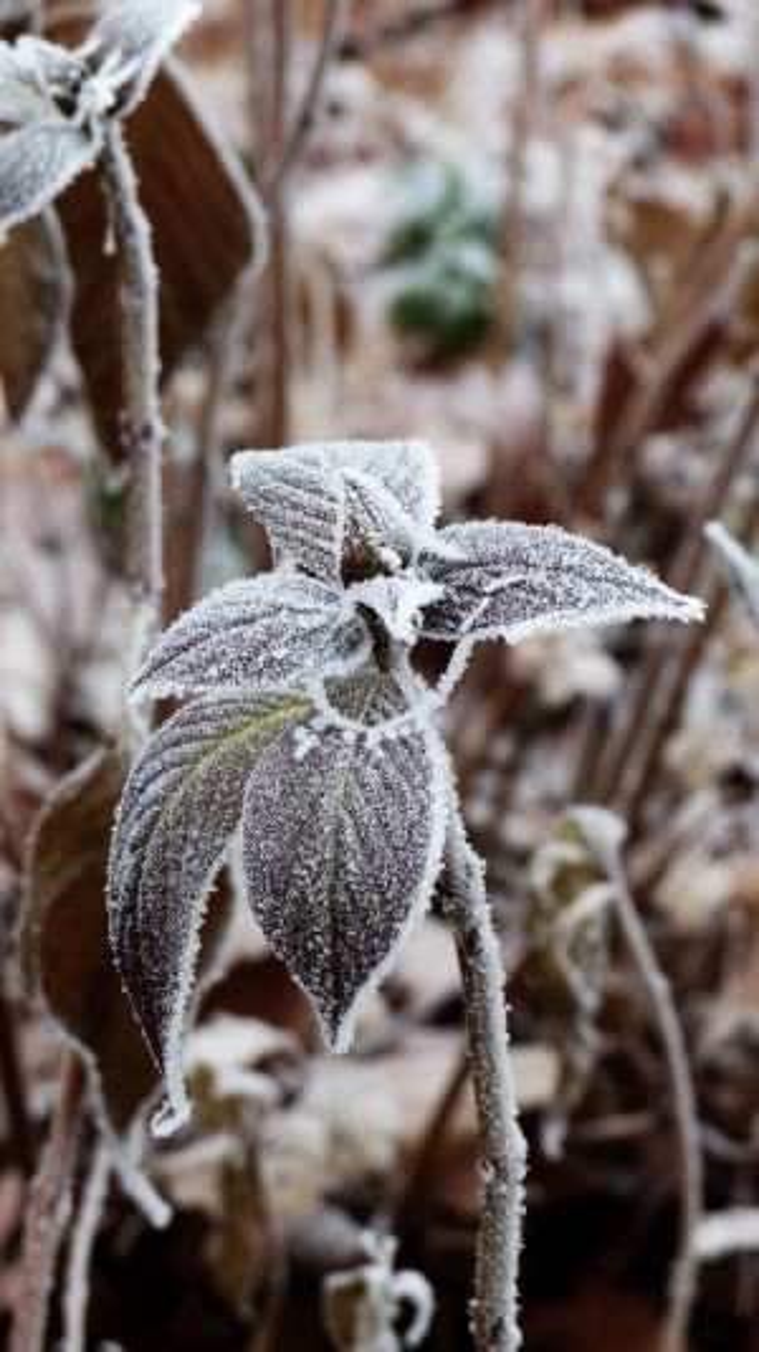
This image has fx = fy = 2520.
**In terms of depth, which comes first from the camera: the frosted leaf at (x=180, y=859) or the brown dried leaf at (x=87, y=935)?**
The frosted leaf.

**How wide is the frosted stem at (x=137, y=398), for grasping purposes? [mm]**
Around 5 millimetres.

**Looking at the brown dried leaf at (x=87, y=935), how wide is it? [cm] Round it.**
Around 3 centimetres.

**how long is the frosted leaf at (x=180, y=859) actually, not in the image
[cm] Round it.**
Around 6 centimetres.

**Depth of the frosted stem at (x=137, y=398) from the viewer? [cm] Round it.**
Around 40 centimetres.

